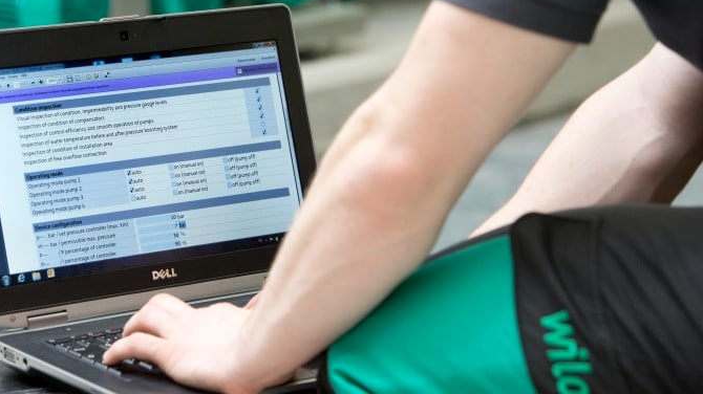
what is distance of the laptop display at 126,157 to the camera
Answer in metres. 1.631m.
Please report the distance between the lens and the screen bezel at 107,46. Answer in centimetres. 165.4cm.
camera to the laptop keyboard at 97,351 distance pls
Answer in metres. 1.520m.
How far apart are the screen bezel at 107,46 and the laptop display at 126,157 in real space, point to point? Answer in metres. 0.097m.
